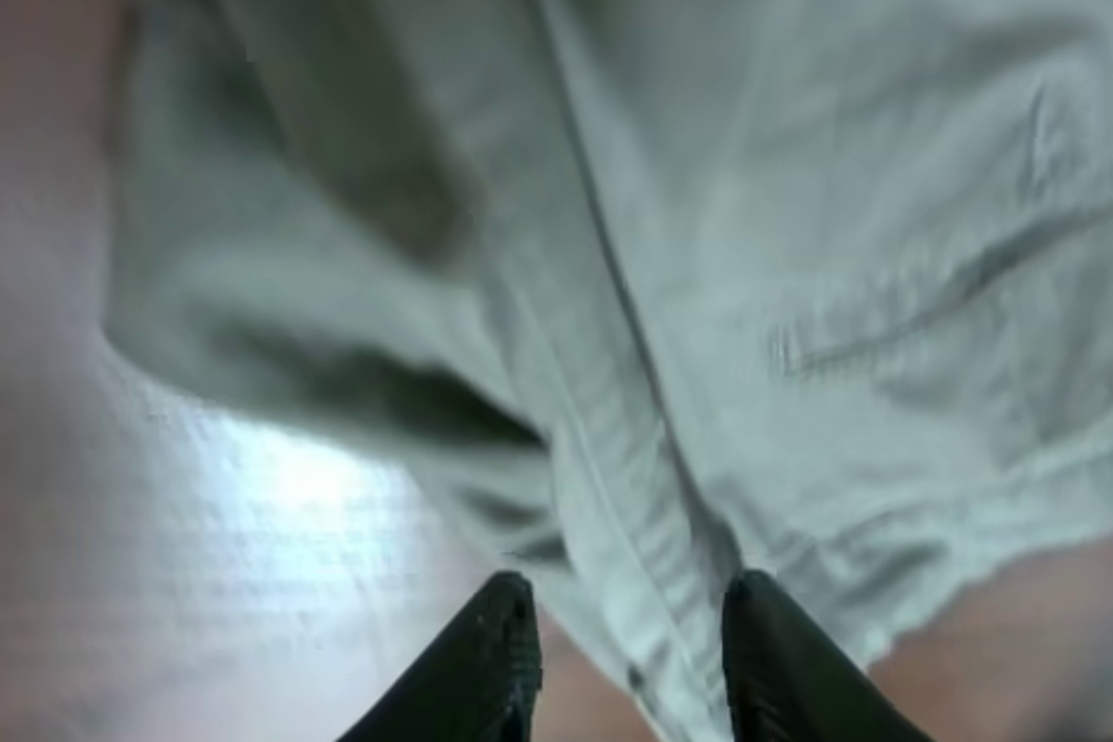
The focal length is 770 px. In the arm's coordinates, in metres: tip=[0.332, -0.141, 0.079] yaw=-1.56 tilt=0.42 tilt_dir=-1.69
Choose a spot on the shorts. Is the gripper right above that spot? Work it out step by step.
Shorts: at (815, 219)
Spot straight below the gripper: (475, 334)
Offset right in the picture ≈ 0.080 m
Offset up in the picture ≈ 0.014 m
Picture right, in the arm's axes = (cos(yaw), sin(yaw)) = (cos(-1.56), sin(-1.56)) = (0.011, -1.000)
Picture up, in the arm's axes = (-sin(yaw), cos(yaw)) = (1.000, 0.011)
Move = offset right × picture right + offset up × picture up = 0.080 × (0.011, -1.000) + 0.014 × (1.000, 0.011) = (0.015, -0.080) m
Goal = tip + move = (0.332, -0.141) + (0.015, -0.080) = (0.347, -0.221) m
Distance to move = √(0.015² + (-0.080)²) = 0.081 m
Lined up (within 0.02 m)? 0.081 ≥ 0.02, so no
